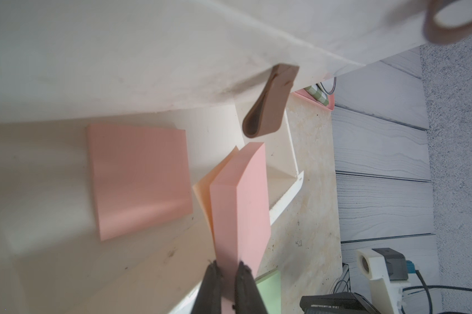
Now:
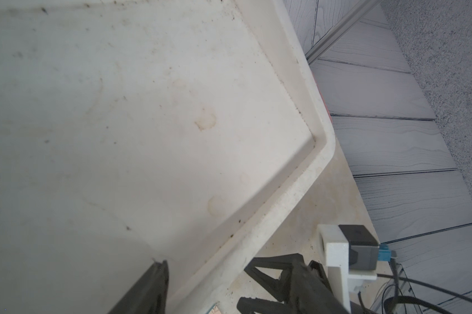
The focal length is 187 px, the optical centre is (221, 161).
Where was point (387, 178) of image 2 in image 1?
[363, 179]
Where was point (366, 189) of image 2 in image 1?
[339, 186]
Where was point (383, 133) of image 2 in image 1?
[375, 133]
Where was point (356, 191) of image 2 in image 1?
[333, 184]
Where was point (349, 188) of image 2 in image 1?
[330, 178]
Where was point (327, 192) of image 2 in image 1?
[316, 173]
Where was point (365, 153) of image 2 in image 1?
[350, 150]
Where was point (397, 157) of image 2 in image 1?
[380, 159]
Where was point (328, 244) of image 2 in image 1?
moved
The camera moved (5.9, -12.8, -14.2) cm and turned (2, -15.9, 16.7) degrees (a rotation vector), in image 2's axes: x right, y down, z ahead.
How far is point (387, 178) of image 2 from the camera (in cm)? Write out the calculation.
Same point in image 1: (363, 179)
Lens distortion: small
Corrected for the turn = (363, 179) rotated by (-2, 15.9, -16.7) degrees = (469, 128)
Shift in x = 469 - 387 = 82 px
Pixels from centre = 469 - 221 = 248 px
Depth = (focal length · move right - pixels from centre · move ahead) / shift = (187 · 5.9 - 248 · (-14.2)) / 82 = (1103.3 - (-3521.6)) / 82 = 4624.9 / 82 = 56.4 cm
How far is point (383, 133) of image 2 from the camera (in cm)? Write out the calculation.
Same point in image 1: (375, 133)
Lens distortion: small
Corrected for the turn = (375, 133) rotated by (-2, 15.9, -16.7) degrees = (467, 65)
Shift in x = 467 - 383 = 84 px
Pixels from centre = 467 - 221 = 246 px
Depth = (focal length · move right - pixels from centre · move ahead) / shift = (187 · 5.9 - 246 · (-14.2)) / 84 = (1103.3 - (-3493.2)) / 84 = 4596.5 / 84 = 54.7 cm
